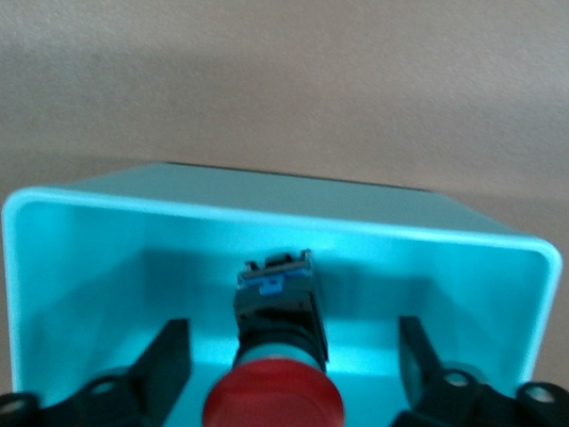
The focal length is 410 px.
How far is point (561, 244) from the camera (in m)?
0.188
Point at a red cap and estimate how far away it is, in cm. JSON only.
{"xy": [279, 392], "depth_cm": 10.6}
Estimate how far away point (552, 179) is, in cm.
18.1
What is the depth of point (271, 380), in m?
0.107
